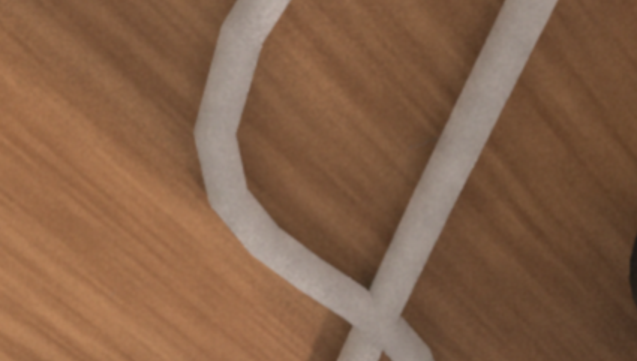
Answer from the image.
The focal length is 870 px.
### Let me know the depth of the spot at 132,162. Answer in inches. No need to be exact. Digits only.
5

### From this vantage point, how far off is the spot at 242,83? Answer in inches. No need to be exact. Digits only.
5

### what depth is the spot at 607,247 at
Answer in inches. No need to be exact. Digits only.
6

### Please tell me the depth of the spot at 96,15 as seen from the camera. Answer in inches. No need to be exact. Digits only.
5

